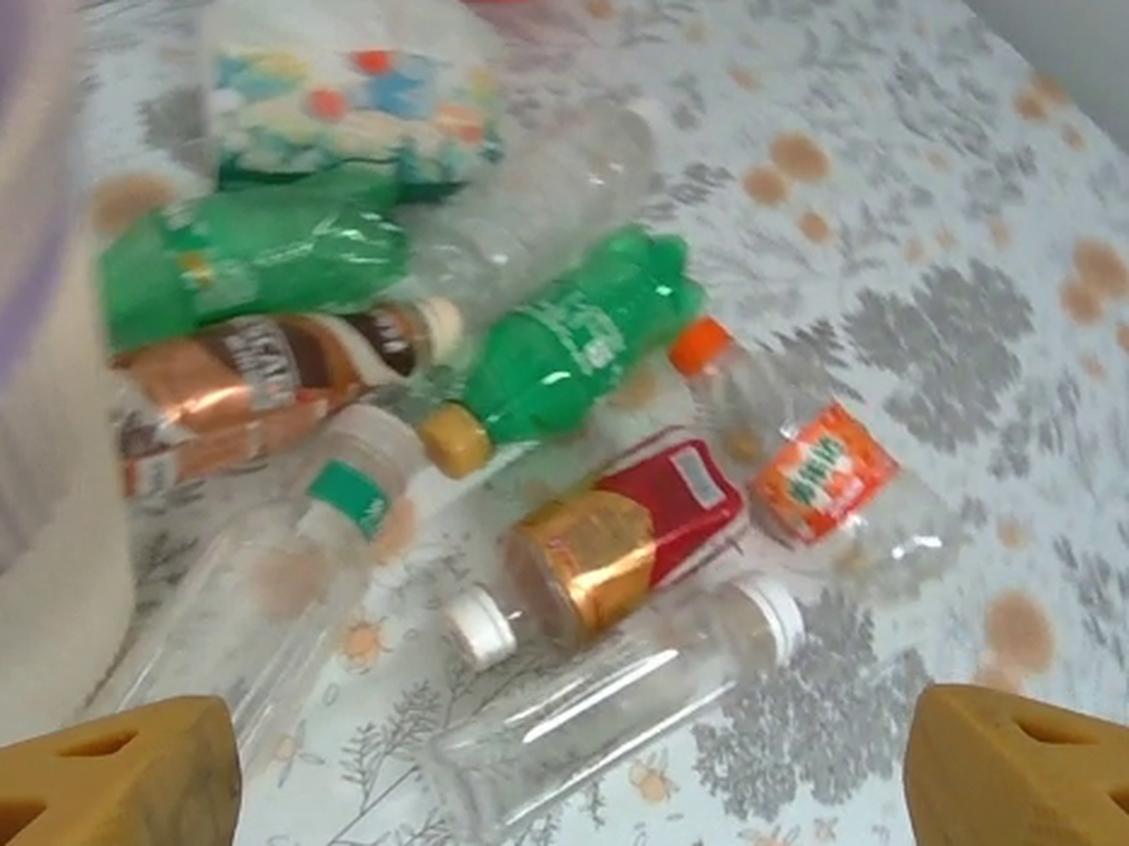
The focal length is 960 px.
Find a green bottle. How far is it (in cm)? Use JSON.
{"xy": [554, 354], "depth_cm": 41.2}
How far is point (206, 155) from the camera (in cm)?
48.2
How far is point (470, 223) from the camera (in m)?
0.44
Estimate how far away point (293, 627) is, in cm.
37.4
